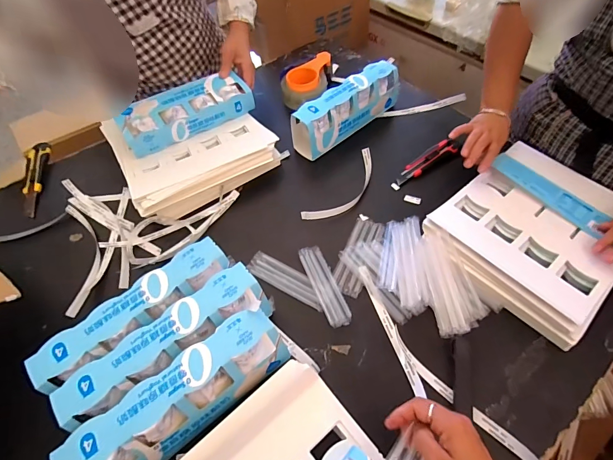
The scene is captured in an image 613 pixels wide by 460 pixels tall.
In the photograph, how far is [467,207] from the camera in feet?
2.084

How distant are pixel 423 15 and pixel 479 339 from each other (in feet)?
3.291

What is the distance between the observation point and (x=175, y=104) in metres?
0.741

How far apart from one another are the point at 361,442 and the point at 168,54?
0.830 metres

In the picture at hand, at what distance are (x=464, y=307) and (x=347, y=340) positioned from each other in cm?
18.4

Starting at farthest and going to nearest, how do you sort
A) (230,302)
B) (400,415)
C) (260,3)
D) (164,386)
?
(260,3)
(230,302)
(164,386)
(400,415)

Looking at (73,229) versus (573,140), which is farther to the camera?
(73,229)

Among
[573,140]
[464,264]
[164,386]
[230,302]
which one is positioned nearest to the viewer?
[164,386]

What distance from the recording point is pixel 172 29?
2.548 feet

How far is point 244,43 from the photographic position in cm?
79.1

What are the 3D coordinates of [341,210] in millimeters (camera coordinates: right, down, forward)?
(66, -36, 660)

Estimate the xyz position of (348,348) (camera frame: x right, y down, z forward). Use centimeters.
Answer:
(6.5, 17.8, 53.3)

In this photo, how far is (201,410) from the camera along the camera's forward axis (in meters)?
0.445

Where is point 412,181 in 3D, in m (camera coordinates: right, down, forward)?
(0.214, -0.098, 0.701)

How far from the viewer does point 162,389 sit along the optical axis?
428 mm

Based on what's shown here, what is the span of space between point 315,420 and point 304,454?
3.8cm

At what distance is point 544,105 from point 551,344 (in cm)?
44.0

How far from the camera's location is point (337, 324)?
53.9cm

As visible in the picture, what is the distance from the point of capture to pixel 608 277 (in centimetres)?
52.9

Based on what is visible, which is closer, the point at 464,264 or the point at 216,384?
the point at 216,384

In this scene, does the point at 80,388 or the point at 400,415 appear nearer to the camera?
the point at 400,415

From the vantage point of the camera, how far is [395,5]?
3.662 ft

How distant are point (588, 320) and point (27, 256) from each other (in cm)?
92.4
